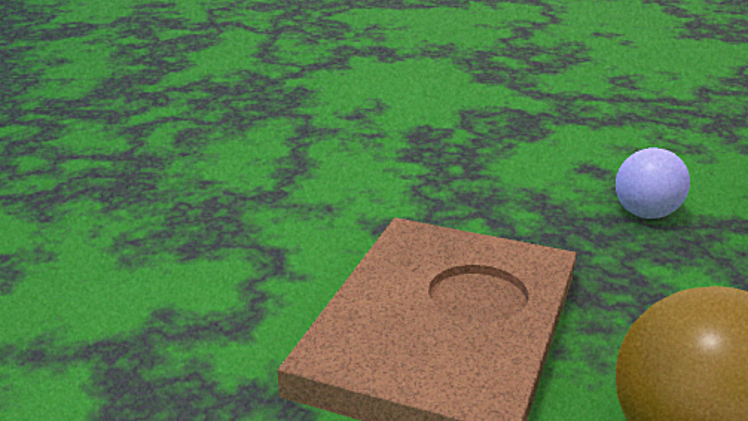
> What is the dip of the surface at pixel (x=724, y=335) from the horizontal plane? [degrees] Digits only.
25
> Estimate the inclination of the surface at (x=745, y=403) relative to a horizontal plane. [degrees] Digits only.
63
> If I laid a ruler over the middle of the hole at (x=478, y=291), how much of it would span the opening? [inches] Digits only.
2
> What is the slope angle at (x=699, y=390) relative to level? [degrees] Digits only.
63
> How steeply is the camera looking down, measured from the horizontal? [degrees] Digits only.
29
